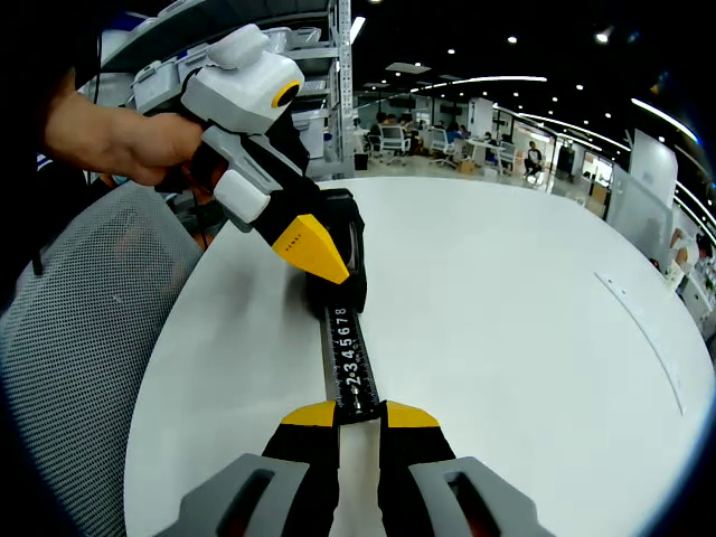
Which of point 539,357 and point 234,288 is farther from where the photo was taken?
point 234,288

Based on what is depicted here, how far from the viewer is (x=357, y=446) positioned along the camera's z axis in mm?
110

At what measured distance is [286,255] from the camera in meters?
0.148

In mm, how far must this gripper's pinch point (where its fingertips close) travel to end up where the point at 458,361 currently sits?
69

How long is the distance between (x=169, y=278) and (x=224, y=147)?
214 millimetres

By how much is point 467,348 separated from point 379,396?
0.075 m

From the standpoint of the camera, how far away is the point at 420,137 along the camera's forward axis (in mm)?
4393

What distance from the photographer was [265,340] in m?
0.171

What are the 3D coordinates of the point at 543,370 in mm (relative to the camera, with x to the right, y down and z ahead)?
(140, 67, 136)

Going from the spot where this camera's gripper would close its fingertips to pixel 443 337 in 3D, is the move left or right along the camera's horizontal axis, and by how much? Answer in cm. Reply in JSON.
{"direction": "right", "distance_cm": 5.7}

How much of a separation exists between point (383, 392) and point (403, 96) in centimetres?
640.8

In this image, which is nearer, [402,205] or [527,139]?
[402,205]

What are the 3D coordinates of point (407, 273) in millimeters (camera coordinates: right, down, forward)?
(45, -11, 233)

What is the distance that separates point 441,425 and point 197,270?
0.312 metres

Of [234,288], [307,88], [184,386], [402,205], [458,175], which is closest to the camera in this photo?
[184,386]

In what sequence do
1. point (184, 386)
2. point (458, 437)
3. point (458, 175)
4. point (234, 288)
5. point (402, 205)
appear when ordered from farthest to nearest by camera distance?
point (458, 175)
point (402, 205)
point (234, 288)
point (184, 386)
point (458, 437)

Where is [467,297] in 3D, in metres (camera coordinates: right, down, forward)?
(0.096, 0.011, 0.203)

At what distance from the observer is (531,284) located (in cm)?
21.5

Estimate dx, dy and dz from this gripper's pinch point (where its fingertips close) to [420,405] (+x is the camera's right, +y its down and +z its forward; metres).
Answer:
(0.031, 0.013, 0.004)

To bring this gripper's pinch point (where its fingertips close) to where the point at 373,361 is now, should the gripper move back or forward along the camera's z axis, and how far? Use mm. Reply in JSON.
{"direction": "forward", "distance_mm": 31}

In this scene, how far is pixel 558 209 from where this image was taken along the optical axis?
45.1 cm

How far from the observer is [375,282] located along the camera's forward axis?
0.223 m

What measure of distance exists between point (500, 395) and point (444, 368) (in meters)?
0.046

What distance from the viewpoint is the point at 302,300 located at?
0.682 feet

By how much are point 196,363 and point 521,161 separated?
19.364ft

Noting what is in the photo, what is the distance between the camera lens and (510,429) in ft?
0.353
